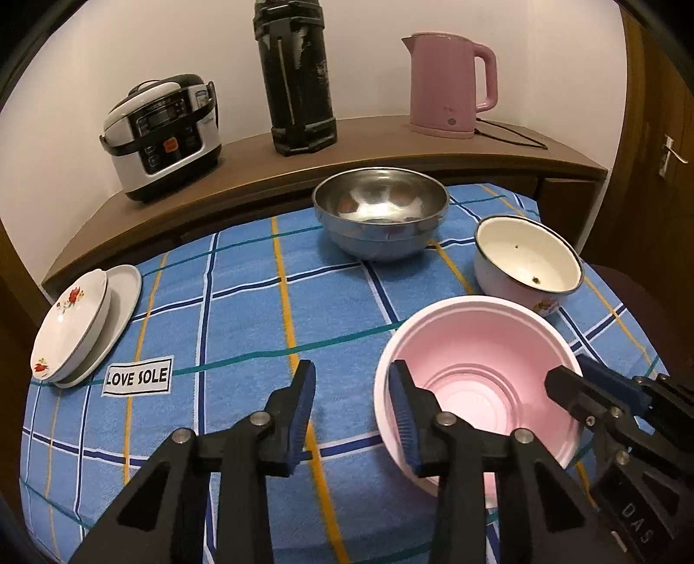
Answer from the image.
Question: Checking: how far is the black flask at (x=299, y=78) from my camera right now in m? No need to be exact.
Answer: 0.29 meters

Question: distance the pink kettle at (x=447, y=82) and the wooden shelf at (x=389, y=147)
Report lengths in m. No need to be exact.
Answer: 0.21 meters

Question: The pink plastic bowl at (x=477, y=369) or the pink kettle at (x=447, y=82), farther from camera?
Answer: The pink kettle

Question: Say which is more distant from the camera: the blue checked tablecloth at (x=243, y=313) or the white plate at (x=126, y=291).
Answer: The white plate

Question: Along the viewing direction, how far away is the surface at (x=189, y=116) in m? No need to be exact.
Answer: 0.29 meters

